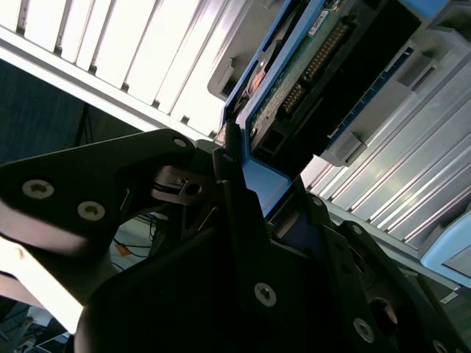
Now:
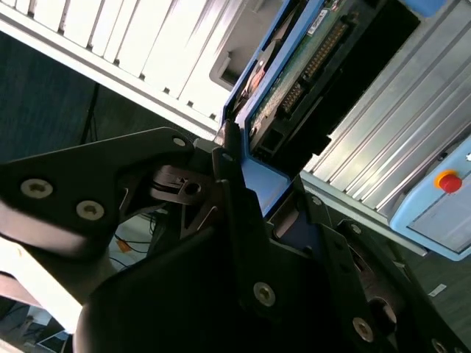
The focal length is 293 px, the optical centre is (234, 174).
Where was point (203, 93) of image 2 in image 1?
[200, 106]
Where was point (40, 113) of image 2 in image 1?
[33, 111]
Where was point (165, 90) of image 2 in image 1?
[154, 103]
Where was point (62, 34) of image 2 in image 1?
[22, 35]
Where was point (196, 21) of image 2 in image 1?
[191, 19]
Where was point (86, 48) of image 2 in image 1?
[54, 52]
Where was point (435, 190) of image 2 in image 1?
out of view
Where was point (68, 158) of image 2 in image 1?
on the gripper
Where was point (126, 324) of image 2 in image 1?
on the gripper
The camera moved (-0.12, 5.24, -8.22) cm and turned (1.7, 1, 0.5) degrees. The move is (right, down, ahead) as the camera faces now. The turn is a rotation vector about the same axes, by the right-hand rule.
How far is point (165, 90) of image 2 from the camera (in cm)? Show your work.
Match in image 1: (154, 103)
Lens distortion: small
Without the rotation = (154, 103) rotated by (-1.7, -1, -0.5) degrees = (148, 113)
Shift in y = 113 - 90 = 23 px
Pixels from centre = 113 - 174 = -61 px
Depth = (focal length * move down - pixels from centre * move ahead) / shift = (293 * 5.24 - (-61) * (-8.22)) / 23 = (1535.32 - 501.42) / 23 = 1033.9 / 23 = 45.0 cm
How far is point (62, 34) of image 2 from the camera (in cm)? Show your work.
Match in image 1: (22, 35)
Lens distortion: small
Without the rotation = (22, 35) rotated by (-1.7, -1, -0.5) degrees = (16, 46)
Shift in x = 16 - 62 = -46 px
Pixels from centre = 16 - 234 = -218 px
Depth = (focal length * move right - pixels from centre * move ahead) / shift = (293 * (-0.12) - (-218) * (-8.22)) / (-46) = (-35.16 - 1791.96) / (-46) = -1827.12 / (-46) = 39.7 cm
